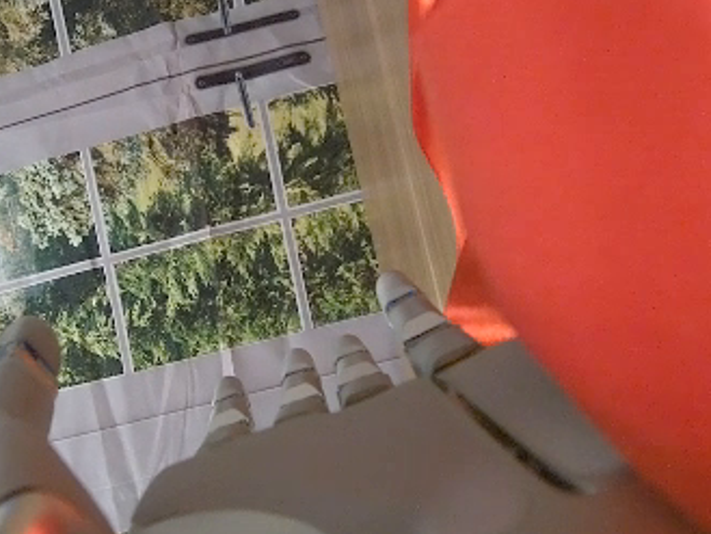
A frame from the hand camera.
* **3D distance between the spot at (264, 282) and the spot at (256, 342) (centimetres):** 6
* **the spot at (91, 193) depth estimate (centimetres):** 47
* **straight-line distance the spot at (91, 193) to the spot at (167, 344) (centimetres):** 17
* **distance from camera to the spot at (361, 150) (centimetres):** 49
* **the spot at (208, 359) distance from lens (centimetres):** 49
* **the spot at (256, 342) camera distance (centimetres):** 50
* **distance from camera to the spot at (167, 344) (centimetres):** 48
